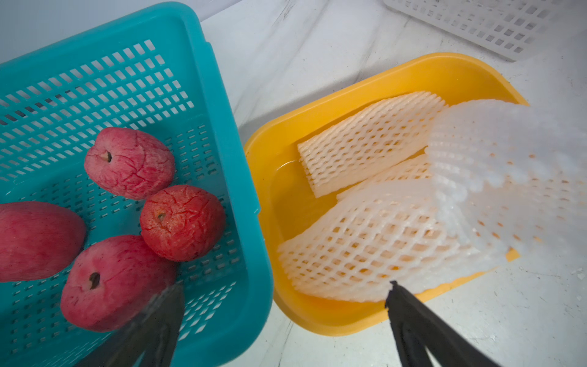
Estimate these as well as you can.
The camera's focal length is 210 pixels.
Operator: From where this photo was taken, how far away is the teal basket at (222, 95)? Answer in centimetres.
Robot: The teal basket at (222, 95) sits about 15.0 centimetres away.
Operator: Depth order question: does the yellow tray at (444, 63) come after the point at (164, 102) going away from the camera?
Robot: no
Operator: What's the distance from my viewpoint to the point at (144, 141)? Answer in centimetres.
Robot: Looks like 20.6 centimetres.
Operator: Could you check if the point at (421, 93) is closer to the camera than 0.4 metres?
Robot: yes
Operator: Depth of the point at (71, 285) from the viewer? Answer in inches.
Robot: I'd estimate 6.2 inches.
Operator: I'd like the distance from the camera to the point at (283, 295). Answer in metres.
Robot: Maybe 0.148 metres.
